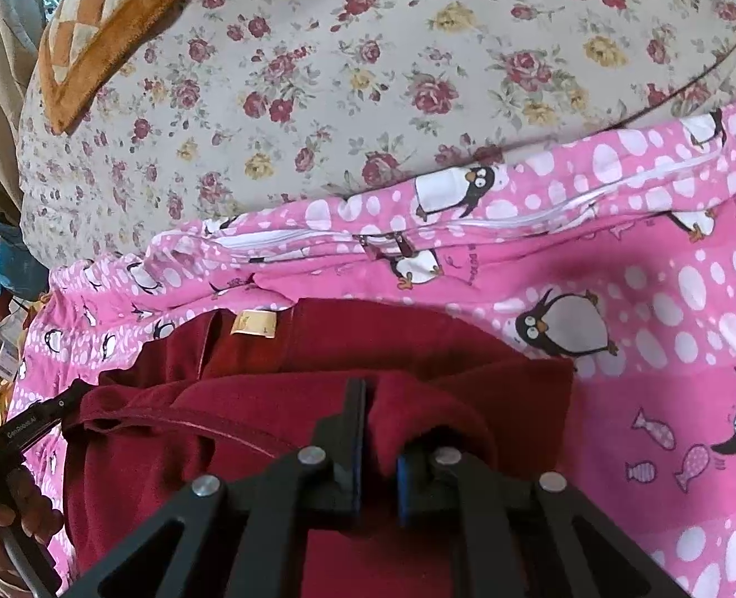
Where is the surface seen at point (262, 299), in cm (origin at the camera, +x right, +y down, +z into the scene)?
(-8.2, 0.0, 25.8)

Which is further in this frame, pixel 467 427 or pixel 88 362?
pixel 88 362

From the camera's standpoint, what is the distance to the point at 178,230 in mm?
268

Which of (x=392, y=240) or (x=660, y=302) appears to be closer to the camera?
(x=660, y=302)

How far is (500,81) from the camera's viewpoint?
0.159 m

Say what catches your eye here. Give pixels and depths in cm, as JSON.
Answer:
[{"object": "garment", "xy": [276, 422], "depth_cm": 13.8}]

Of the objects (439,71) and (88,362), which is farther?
(88,362)

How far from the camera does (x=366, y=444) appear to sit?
0.288 ft

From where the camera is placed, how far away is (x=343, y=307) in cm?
20.9

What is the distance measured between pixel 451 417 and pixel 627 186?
6.40 inches

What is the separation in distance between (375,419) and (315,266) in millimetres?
166

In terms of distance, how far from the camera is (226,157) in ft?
0.809

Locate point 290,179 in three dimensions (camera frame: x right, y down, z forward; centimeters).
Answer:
(-5.5, -8.4, 22.6)

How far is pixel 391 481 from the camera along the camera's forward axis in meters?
0.081

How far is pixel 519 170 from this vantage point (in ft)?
0.541

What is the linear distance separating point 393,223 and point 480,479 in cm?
16.2

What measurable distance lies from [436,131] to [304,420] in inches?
6.72

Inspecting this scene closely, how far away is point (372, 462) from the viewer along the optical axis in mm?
84
